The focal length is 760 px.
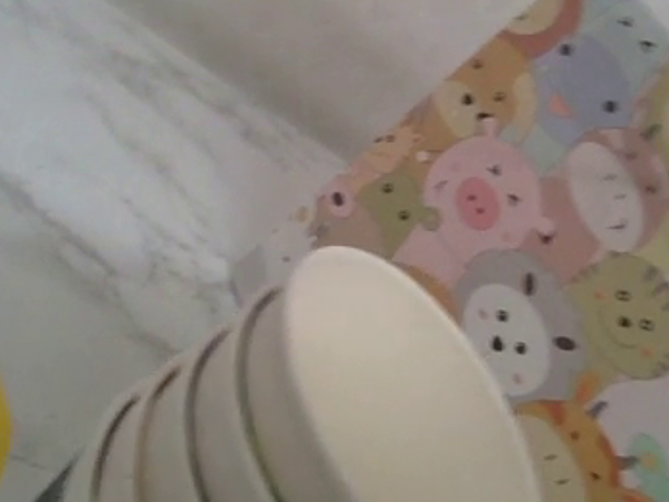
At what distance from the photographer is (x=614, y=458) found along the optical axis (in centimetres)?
29.5

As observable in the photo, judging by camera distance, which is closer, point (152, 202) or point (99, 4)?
point (152, 202)

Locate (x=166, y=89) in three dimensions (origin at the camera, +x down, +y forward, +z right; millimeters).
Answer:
(-112, 520, -116)

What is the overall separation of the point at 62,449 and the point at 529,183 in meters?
0.224

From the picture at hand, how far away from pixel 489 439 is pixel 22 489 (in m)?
0.182

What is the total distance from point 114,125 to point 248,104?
6.31 inches

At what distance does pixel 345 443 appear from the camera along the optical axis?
155mm

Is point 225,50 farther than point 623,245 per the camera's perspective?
Yes

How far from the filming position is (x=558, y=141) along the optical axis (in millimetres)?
326

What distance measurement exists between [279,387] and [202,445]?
0.024m

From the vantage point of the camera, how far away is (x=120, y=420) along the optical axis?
194mm

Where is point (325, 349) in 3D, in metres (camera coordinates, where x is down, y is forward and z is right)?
(0.022, 0.173, -0.002)

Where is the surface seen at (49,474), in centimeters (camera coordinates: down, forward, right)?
(8.5, 30.5, -10.9)

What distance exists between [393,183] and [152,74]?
22.5 centimetres

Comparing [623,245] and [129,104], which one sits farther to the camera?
[129,104]

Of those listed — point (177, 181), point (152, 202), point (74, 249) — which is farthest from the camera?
point (177, 181)

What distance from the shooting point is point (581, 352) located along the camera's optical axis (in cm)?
30.9

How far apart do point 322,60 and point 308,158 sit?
0.083 meters

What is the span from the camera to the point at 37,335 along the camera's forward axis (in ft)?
1.100

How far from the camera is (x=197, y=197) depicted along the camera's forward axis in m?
0.474

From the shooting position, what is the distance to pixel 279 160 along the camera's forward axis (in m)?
0.578

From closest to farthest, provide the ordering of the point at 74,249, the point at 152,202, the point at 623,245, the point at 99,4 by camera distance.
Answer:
the point at 623,245 < the point at 74,249 < the point at 152,202 < the point at 99,4

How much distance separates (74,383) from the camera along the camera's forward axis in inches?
13.18
